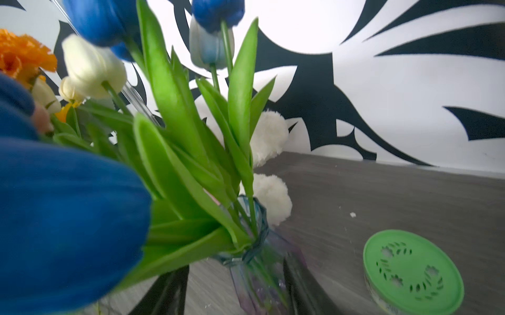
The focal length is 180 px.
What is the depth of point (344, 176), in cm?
31.3
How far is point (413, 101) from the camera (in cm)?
24.8
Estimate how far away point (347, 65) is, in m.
0.265
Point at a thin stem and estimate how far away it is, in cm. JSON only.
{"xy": [223, 22], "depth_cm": 11.8}
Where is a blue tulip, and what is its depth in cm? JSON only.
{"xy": [211, 11], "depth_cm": 11.1}
